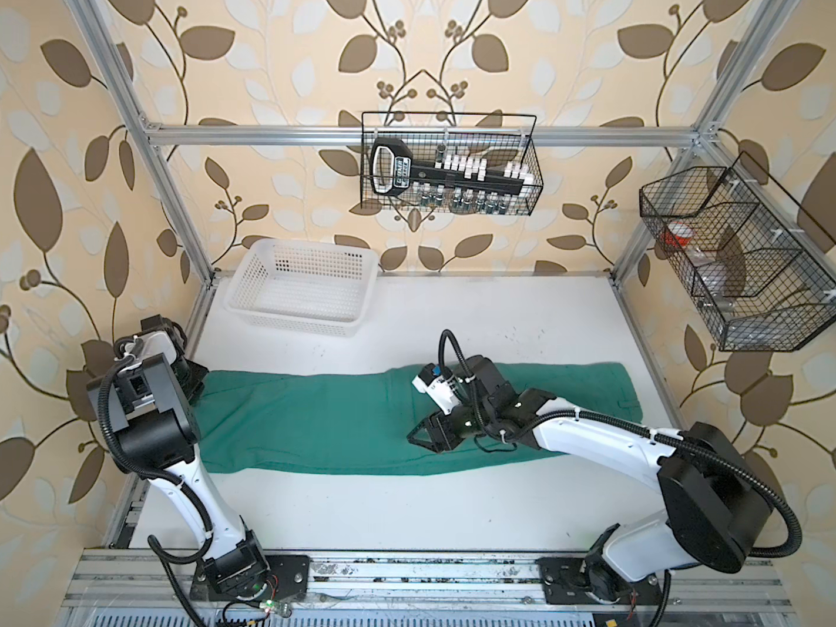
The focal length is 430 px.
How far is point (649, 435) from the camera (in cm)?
48.6
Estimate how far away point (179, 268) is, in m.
1.148
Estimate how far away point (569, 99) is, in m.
0.891
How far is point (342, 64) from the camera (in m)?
0.841
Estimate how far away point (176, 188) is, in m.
1.055
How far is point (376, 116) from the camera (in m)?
0.916
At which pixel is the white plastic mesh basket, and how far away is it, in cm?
(323, 289), 119.2 cm
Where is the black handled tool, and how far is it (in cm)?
(393, 173), 87.0 cm
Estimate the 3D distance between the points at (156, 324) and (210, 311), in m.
0.346
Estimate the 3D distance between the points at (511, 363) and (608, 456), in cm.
52.0
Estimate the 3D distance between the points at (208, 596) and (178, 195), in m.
0.872
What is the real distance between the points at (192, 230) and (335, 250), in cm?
38.0
